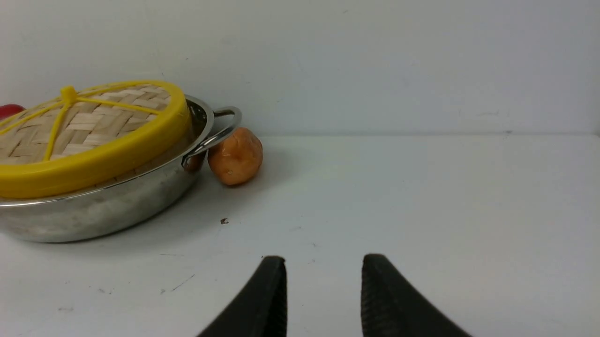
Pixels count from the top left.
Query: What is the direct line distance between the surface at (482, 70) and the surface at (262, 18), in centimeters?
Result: Straight line: 26.2 cm.
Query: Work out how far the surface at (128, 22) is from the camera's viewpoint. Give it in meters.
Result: Roughly 0.526 m.
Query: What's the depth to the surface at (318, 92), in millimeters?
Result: Roughly 539 mm from the viewpoint.
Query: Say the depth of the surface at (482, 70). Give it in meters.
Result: About 0.491 m from the camera.
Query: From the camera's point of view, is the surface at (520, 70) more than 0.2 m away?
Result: yes
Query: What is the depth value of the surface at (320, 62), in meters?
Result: Somewhere near 0.516 m.
